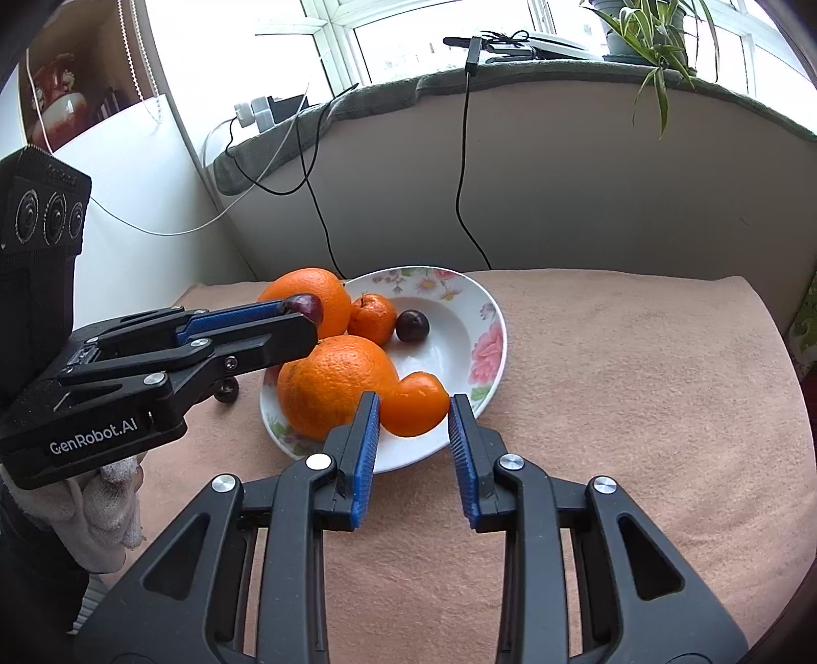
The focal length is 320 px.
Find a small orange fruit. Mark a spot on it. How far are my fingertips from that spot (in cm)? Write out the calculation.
Where the fingertips would meet: pixel (413, 409), depth ≈ 12.9 cm
Small orange fruit: pixel (418, 402), depth ≈ 11.2 cm
Forward = object depth − fingertip depth = 11.2 − 12.9 = -1.7 cm
Right of the fingertips ≈ 0.2 cm
Down from the fingertips ≈ -0.8 cm
Straight-line distance = √(forward² + right² + down²) = √((-1.7)² + 0.2² + (-0.8)²) = 1.9 cm
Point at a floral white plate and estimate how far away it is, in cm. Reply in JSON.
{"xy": [463, 351], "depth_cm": 20.6}
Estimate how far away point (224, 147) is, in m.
0.485
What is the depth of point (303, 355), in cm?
12.2
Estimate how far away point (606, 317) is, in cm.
20.8
